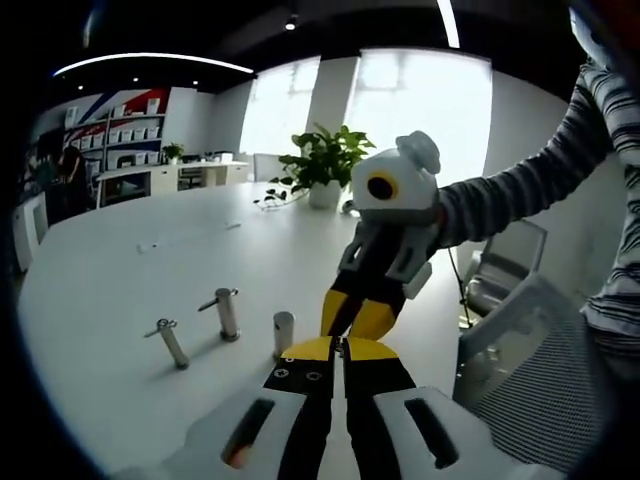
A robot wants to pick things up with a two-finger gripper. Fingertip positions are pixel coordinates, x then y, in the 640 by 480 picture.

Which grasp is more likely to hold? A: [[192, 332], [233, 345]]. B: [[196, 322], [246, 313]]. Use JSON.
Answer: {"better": "B", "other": "misses"}

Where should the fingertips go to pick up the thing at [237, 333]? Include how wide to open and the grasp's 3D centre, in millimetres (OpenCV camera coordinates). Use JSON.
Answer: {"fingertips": [[207, 310], [244, 322]], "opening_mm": 49, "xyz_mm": [-121, 79, 203]}

